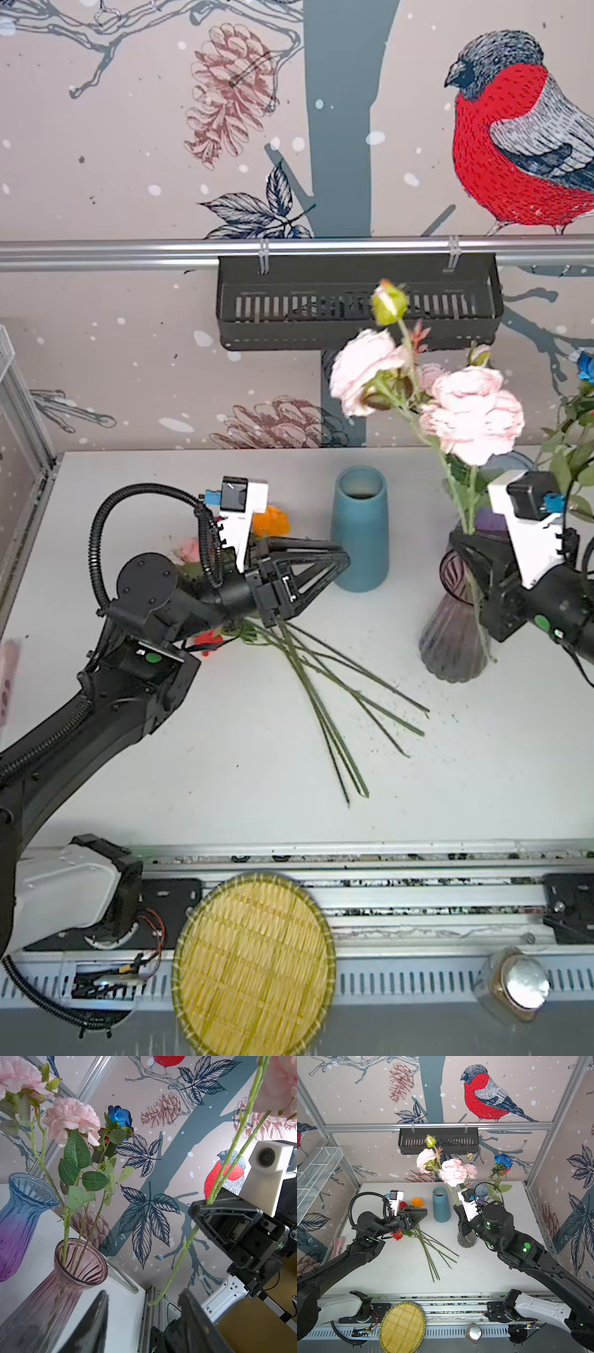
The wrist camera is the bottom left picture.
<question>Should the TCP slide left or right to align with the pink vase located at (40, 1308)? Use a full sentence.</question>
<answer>With the gripper as reference, the pink vase located at (40, 1308) sits to the left.</answer>
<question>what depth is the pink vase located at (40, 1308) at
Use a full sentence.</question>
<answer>Measured from the camera, the pink vase located at (40, 1308) is 27.8 cm away.</answer>
